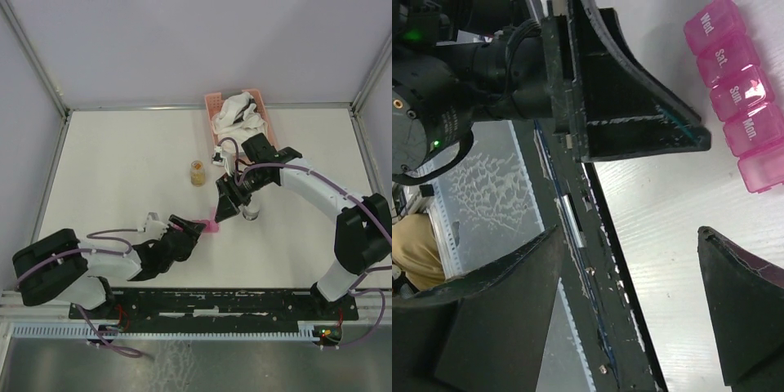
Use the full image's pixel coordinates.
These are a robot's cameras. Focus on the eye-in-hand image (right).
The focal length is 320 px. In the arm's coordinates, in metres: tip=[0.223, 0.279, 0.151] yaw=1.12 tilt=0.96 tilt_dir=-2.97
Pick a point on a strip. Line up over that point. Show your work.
Strip: at (744, 107)
Spot straight below the gripper: (742, 197)
Gap right in the picture ~ 0.007 m
Gap up in the picture ~ 0.068 m
Picture right, in the arm's axes = (cos(yaw), sin(yaw)) = (cos(1.12), sin(1.12)) = (0.436, 0.900)
Picture up, in the arm's axes = (-sin(yaw), cos(yaw)) = (-0.900, 0.436)
Move = gap right * picture right + gap up * picture up = 0.007 * (0.436, 0.900) + 0.068 * (-0.900, 0.436) = (-0.058, 0.036) m
New position = tip + move = (0.223, 0.279) + (-0.058, 0.036) = (0.165, 0.315) m
Length of the move = sqrt((-0.058)**2 + 0.036**2) = 0.068 m
Lined up to begin with (within 0.02 m)? 0.068 >= 0.02, so no
